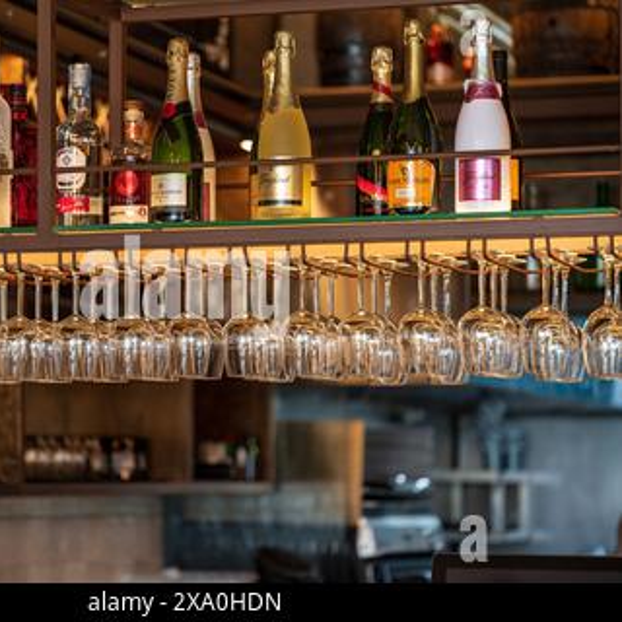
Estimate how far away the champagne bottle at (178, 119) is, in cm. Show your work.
Edge pixels: (179, 37), (174, 222)
Actual span ≈ 31.7 cm
Span in the image = √((179 - 174)² + (222 - 37)²) = 185 px
Focal length ≈ 2000 px
Distance from the camera = focal length × actual span / span in the image = 2000 × 31.7 / 185 = 342.7 cm
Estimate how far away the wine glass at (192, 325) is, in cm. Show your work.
Edge pixels: (186, 259), (203, 378)
Actual span ≈ 18.9 cm
Span in the image = √((203 - 186)² + (378 - 259)²) = 120 px
Distance from the camera = focal length × actual span / span in the image = 2000 × 18.9 / 120 = 315.0 cm
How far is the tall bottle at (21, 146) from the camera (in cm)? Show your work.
Edge pixels: (16, 83), (28, 227)
Actual span ≈ 25.2 cm
Span in the image = √((28 - 16)² + (227 - 83)²) = 144 px
Distance from the camera = focal length × actual span / span in the image = 2000 × 25.2 / 144 = 350.0 cm
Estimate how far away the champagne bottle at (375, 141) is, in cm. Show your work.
Edge pixels: (381, 45), (369, 215)
Actual span ≈ 28.4 cm
Span in the image = √((381 - 369)² + (215 - 45)²) = 170 px
Distance from the camera = focal length × actual span / span in the image = 2000 × 28.4 / 170 = 334.1 cm
